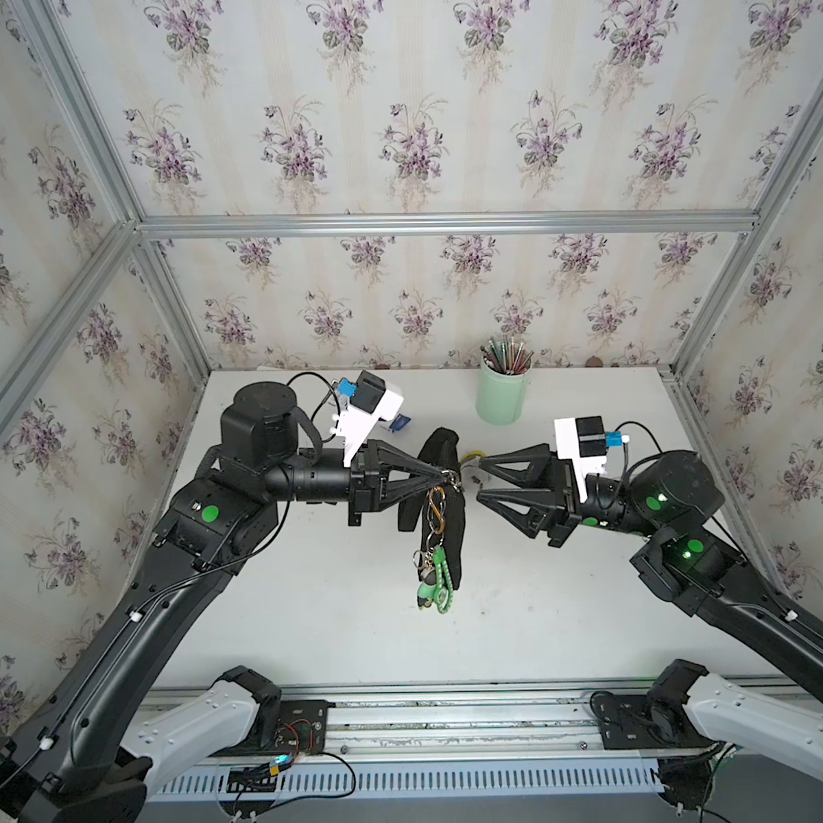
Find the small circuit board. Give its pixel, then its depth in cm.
(250, 780), 72.6 cm
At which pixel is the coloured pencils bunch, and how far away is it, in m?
(509, 356), 1.073 m
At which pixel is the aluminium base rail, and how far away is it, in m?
(586, 745), 0.734 m
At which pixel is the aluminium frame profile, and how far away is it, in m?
(619, 217), 0.964 m
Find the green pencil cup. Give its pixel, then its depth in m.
(500, 401), 1.118 m
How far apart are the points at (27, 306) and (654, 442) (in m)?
0.882
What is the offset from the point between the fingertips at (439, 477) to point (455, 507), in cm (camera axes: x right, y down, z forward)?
1.9, 3.5, 1.4
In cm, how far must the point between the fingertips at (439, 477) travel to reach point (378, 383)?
13.2
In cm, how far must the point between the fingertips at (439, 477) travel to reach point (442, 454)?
17.1
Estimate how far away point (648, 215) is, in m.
0.974
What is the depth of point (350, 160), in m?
0.910
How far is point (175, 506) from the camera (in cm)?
45.2
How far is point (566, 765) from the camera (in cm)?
72.2
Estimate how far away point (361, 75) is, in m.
0.807
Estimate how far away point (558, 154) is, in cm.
90.3
